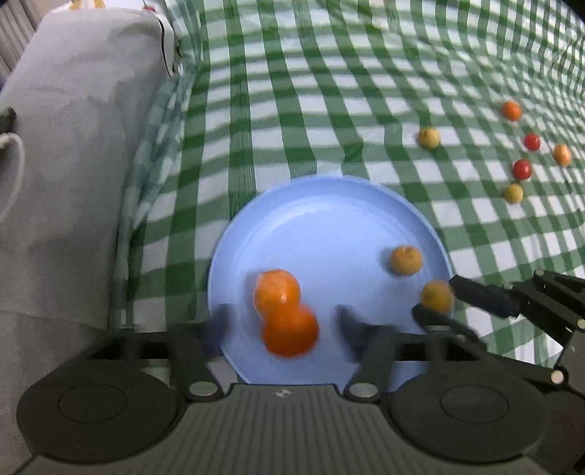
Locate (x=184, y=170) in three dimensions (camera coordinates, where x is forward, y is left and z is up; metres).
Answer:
(0.265, 0.106, 0.077)

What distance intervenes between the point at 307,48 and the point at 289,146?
240 mm

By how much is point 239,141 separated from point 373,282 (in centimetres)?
19.6

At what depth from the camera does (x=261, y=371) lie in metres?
0.18

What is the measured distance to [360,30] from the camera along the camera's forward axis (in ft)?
1.16

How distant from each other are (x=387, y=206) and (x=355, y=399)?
0.20m

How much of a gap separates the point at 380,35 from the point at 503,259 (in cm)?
40.9

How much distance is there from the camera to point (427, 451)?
0.04 meters

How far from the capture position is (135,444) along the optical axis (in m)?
0.04

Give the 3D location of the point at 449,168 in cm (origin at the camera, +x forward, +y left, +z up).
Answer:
(27.2, -19.4, 8.9)

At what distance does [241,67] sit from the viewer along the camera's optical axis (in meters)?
0.35

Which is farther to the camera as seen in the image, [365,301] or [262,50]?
[262,50]

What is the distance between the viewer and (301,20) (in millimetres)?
348

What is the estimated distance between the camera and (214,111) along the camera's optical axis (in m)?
0.31

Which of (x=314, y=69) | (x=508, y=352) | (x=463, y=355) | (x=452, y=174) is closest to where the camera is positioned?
(x=463, y=355)

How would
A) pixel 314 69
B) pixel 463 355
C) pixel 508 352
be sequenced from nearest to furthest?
pixel 463 355
pixel 508 352
pixel 314 69

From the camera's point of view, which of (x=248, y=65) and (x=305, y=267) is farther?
(x=248, y=65)

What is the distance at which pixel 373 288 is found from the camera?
0.21 metres

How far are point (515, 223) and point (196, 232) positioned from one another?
351mm

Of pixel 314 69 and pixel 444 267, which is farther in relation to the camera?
pixel 314 69

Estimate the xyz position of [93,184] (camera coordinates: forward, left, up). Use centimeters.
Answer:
(18.1, 15.9, 4.9)

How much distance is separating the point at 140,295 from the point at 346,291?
0.17 meters

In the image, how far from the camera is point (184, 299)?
20.2cm
